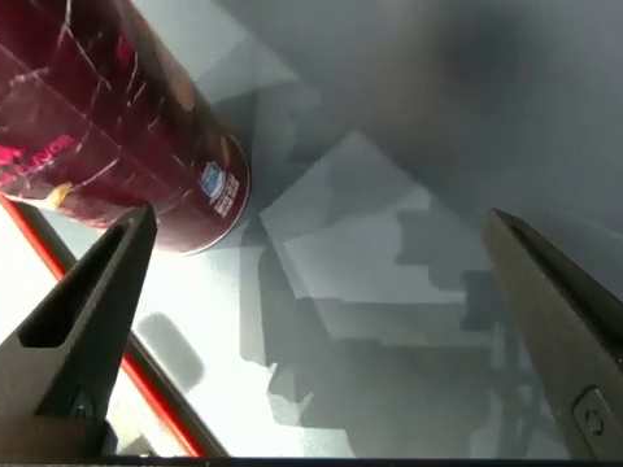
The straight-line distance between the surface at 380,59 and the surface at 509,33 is 2.5 inches.
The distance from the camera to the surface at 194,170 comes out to 5.6 inches.
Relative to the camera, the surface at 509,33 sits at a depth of 8.5 inches.
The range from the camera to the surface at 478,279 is 7.3 inches.
